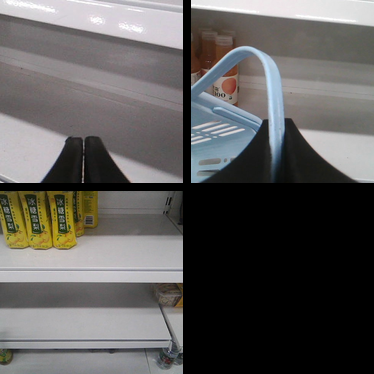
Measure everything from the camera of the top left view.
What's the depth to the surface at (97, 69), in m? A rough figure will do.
0.72 m
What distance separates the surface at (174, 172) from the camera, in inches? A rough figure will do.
20 in
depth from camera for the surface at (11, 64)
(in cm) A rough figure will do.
85 cm
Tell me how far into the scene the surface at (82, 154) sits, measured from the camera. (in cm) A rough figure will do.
10 cm
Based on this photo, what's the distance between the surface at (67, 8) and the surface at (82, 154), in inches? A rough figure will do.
8 in
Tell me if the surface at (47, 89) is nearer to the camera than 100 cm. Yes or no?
yes
